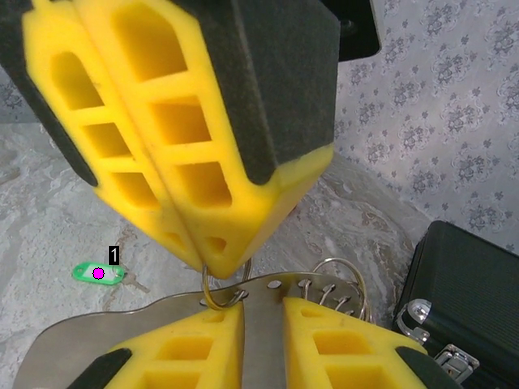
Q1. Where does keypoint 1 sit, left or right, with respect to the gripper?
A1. Left

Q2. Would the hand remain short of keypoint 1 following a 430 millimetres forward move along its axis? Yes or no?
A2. No

